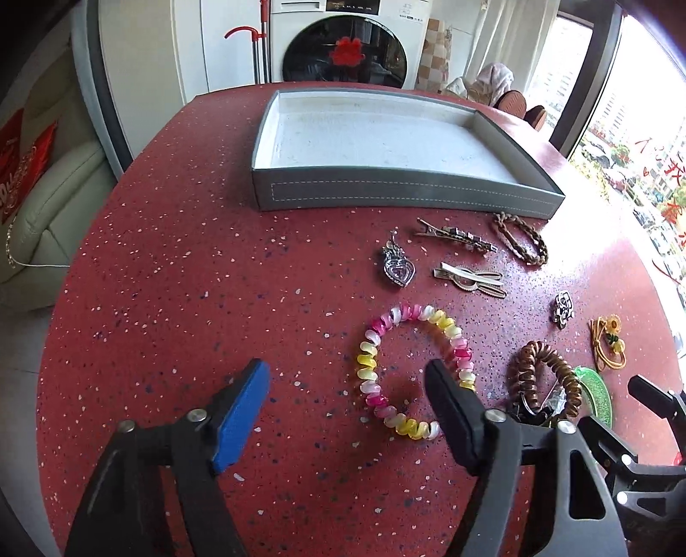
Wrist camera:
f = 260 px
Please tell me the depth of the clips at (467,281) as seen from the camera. 16.1 cm
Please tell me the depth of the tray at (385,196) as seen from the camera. 18.1 cm
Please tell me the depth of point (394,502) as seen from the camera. 9.3 cm
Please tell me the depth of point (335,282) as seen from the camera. 15.2 cm
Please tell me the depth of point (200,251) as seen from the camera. 15.8 cm
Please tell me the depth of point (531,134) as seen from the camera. 38.8 cm
